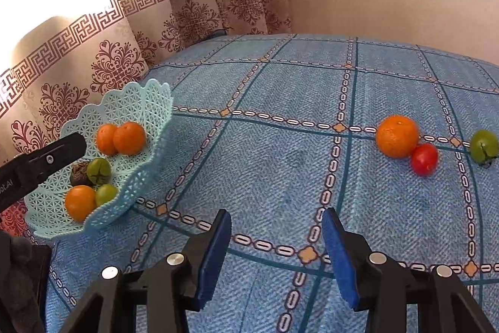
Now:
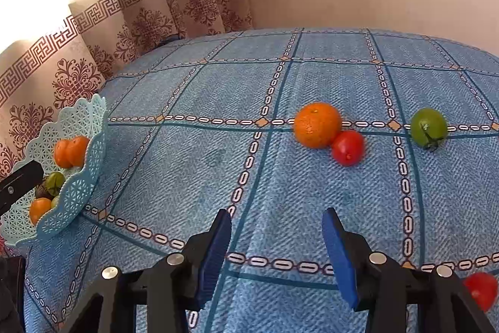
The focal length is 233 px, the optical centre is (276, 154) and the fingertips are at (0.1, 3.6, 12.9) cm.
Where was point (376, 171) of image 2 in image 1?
[445, 182]
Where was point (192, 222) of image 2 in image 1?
[279, 222]
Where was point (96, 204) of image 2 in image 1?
[152, 198]
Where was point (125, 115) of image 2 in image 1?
[180, 105]
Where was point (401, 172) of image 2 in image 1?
[464, 184]
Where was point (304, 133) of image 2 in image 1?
[391, 143]
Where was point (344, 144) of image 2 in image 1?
[424, 156]
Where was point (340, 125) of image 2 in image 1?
[418, 138]
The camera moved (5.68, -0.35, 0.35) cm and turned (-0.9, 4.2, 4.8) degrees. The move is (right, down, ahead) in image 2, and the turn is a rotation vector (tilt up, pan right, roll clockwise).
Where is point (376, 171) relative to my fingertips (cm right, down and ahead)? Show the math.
Same point in image 1: (445, 182)
Lens distortion: too large to triangulate
Estimated depth: about 16.6 cm
Right of the camera: about 7.7 cm
Down from the camera: about 1.3 cm
From the fingertips = (right, down, depth) - fingertips = (7.7, 1.3, 16.6) - (0.1, 3.6, 12.9) = (7.6, -2.3, 3.7) cm
Would closing now pinch that exact spot? no
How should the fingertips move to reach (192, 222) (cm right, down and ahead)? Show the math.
Same point in image 1: (279, 222)
Lens distortion: too large to triangulate
Estimated depth: about 16.1 cm
Right of the camera: about -6.2 cm
Down from the camera: about 5.0 cm
From the fingertips = (right, down, depth) - fingertips = (-6.2, 5.0, 16.1) - (0.1, 3.6, 12.9) = (-6.3, 1.4, 3.2) cm
Would closing now pinch that exact spot? no
